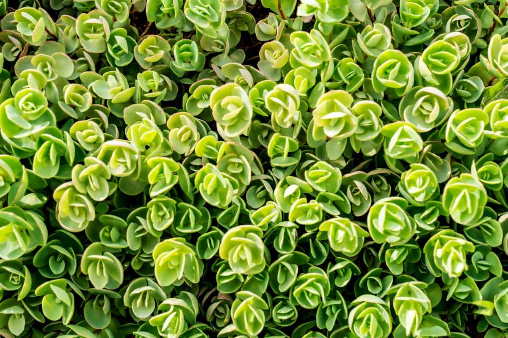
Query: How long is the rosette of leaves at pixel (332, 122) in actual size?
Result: 0.040 m
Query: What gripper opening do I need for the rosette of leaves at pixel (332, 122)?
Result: 0.028 m
